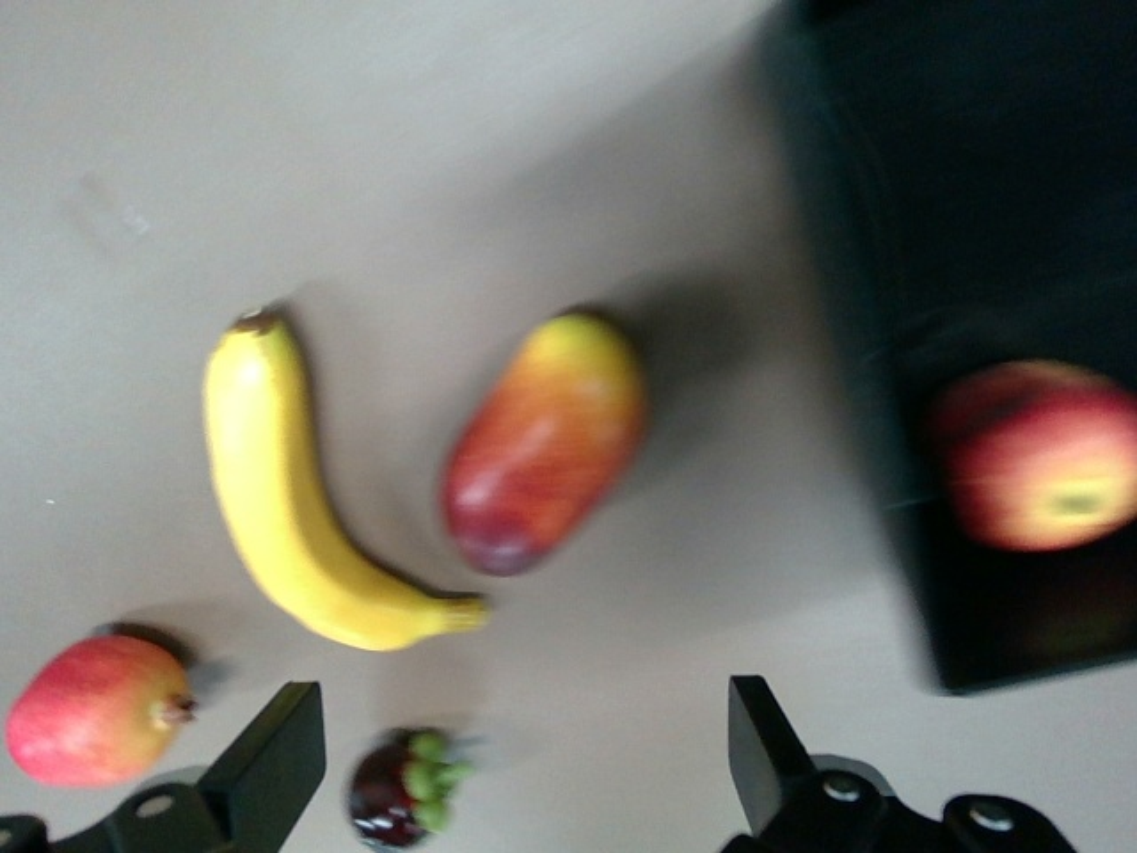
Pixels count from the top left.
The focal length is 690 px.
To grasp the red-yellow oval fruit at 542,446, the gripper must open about 6.1 centimeters.
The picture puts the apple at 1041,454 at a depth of 24.1 centimeters.
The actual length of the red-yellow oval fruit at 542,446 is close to 11.5 centimeters.
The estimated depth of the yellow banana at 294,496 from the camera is 31.0 centimeters.
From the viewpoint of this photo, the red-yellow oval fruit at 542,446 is 25.8 centimeters away.
